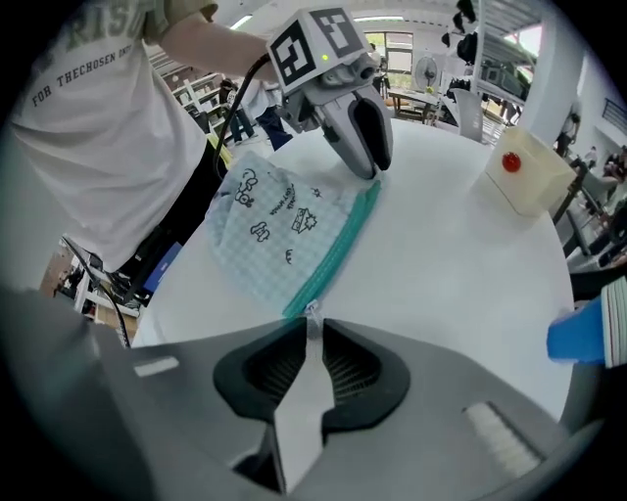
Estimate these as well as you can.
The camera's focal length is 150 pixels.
what depth is the spot at (428, 271) at
Answer: 11.0 centimetres
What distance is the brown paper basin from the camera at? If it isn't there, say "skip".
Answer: skip
Tell me how far it is between the spot at (340, 314) and the spot at (281, 257).
Answer: 7.0 centimetres
Where in the image do you see the teal zipper, and how far from the camera (in centimetres)? If it isn't there, say "skip".
Answer: (338, 246), 12.1 centimetres
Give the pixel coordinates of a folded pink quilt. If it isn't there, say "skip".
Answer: skip
